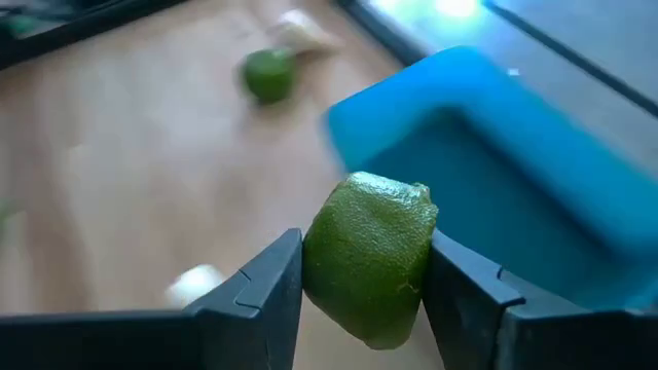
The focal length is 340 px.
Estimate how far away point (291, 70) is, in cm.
30.8
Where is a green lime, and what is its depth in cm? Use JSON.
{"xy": [368, 235], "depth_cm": 9.1}
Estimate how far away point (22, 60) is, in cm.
38.7
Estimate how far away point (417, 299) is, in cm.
9.2
